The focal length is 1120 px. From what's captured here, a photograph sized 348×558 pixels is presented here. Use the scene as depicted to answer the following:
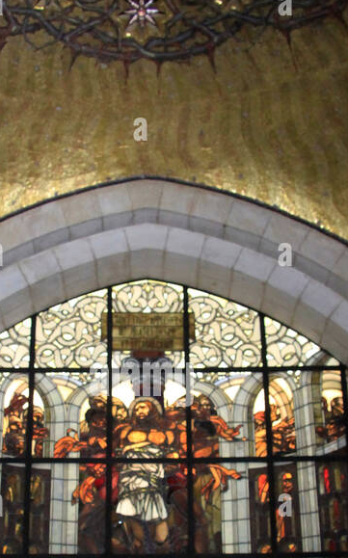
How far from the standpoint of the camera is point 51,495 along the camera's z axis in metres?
10.5

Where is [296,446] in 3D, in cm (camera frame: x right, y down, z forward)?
(119, 163, 1079)

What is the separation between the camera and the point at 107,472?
10607 millimetres

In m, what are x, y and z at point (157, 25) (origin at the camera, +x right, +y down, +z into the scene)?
(-0.15, -2.19, 10.12)

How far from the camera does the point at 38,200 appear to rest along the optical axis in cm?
1082

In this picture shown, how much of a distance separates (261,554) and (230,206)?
3.34 metres

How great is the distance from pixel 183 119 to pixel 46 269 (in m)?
1.93

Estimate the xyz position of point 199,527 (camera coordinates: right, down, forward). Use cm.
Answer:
(24, 235, 1040)

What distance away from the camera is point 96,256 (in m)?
11.0

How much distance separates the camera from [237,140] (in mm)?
10591

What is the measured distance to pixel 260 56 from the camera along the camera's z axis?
1019cm

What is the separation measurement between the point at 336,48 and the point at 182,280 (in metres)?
2.77

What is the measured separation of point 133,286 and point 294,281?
68.0 inches

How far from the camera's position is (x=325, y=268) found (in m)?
10.7

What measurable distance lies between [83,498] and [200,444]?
4.15 ft

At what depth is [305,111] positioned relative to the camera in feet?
33.9

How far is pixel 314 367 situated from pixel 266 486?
4.38 ft

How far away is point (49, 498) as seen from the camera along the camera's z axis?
1047 cm
